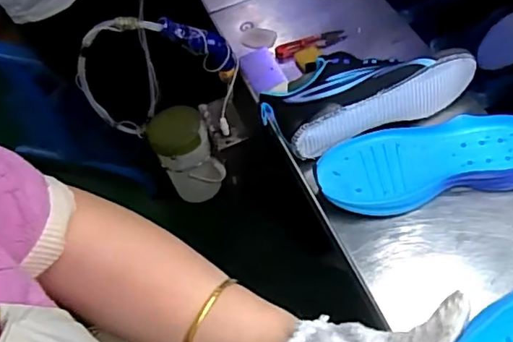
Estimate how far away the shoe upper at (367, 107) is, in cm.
64.2
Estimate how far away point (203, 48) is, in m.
0.651
